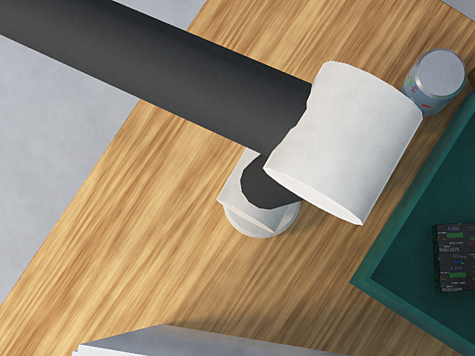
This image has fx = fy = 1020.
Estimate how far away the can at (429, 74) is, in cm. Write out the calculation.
True span ≈ 6.4 cm
Edges: (417, 62), (453, 98)
Span in the image = sqrt((453 - 417)^2 + (98 - 62)^2) = 51 px
Distance = focal length * true span / span in the image = 1020 * 6.4 / 51 = 128.0 cm
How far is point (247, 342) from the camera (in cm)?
122.0
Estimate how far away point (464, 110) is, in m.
1.286
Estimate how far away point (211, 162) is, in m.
1.385
